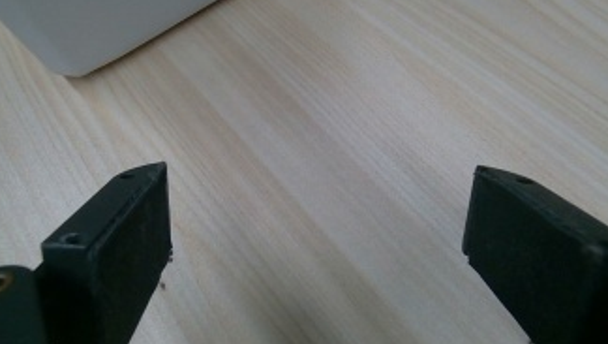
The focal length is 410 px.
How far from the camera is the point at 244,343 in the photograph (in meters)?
0.133

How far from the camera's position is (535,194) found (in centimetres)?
8.5

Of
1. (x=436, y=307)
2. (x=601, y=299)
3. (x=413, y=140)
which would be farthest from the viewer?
(x=413, y=140)

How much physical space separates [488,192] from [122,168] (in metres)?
0.128

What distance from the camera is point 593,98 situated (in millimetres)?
170

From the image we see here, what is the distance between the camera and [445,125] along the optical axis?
6.48 inches

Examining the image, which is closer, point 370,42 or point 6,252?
point 6,252

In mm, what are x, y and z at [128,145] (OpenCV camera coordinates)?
(-70, -11, 158)

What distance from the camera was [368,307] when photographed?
0.454ft

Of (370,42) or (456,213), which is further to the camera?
(370,42)

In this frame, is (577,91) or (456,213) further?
(577,91)

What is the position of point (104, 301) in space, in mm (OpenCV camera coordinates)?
(-33, 21, 65)

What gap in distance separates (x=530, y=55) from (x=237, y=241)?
145 mm

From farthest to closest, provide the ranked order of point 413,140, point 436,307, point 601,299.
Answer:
point 413,140 > point 436,307 > point 601,299

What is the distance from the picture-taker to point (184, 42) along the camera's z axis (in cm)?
17.8

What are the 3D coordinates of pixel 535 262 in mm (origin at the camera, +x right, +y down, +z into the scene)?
(44, 17, 80)

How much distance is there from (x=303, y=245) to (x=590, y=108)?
12.7 centimetres

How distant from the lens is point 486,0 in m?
0.190

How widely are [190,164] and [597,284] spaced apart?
0.128 m

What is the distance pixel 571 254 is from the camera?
72 mm

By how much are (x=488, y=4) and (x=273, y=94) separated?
0.358 ft

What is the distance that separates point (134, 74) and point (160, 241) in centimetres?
10.7

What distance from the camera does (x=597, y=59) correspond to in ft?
0.582
